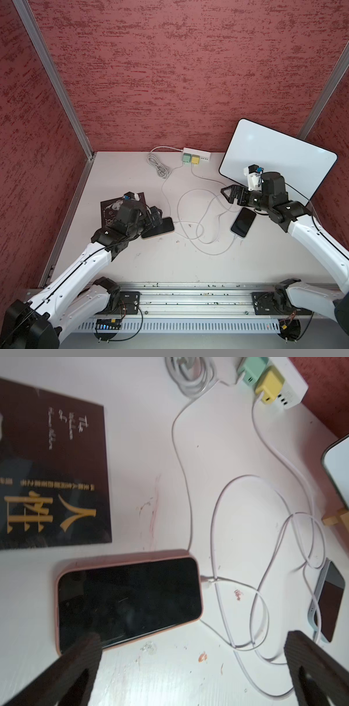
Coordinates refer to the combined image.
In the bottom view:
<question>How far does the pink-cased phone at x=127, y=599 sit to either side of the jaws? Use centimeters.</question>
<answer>Estimate: 6.9 centimeters left.</answer>
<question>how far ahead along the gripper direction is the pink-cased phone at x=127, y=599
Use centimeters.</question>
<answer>Roughly 8.9 centimeters.</answer>
